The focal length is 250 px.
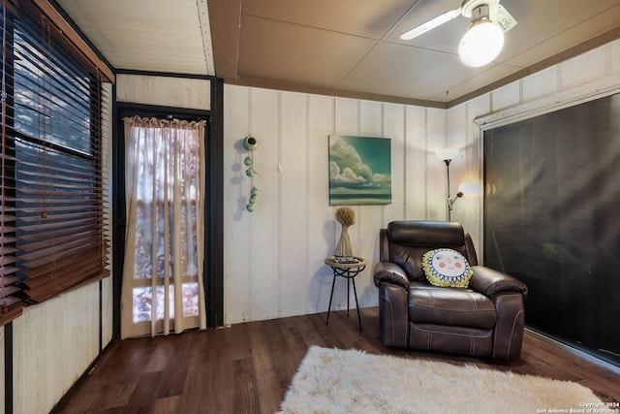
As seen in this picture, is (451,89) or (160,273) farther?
(451,89)

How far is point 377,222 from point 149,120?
2.42 meters

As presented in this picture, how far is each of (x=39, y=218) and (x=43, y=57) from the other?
2.81 feet

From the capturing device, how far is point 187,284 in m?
2.25

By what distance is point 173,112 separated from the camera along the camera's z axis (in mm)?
2205

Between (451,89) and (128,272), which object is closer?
(128,272)

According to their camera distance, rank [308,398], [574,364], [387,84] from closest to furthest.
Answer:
1. [308,398]
2. [574,364]
3. [387,84]

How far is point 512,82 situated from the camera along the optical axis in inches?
94.6

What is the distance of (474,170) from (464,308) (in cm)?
166

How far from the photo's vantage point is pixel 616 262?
1777mm

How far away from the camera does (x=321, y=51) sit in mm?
2043

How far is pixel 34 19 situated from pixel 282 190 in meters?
1.85

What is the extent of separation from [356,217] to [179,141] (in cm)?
187

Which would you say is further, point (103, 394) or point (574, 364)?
point (574, 364)

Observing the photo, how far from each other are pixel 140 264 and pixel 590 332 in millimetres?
3555

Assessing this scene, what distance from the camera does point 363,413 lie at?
4.39 feet

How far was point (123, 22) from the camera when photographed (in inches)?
61.6

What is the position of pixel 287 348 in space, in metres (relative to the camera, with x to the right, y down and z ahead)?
(-0.18, 1.12, 2.01)

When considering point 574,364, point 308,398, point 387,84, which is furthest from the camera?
point 387,84

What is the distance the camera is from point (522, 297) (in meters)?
1.83

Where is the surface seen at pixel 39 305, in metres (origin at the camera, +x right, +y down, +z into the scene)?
(-1.34, 0.49, 1.25)

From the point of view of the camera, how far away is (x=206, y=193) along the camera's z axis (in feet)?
7.60

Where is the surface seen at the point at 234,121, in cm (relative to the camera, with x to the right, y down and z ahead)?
(-72, -81, 241)
